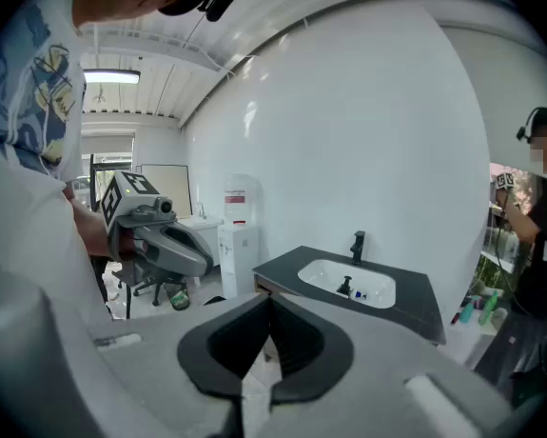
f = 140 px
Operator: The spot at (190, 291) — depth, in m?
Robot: 1.511 meters
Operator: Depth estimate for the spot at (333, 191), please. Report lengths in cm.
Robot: 83.1 centimeters
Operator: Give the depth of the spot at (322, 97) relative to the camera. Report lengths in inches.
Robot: 30.0 inches
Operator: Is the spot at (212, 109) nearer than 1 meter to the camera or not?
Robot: no
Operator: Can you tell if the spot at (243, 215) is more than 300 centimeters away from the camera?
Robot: no
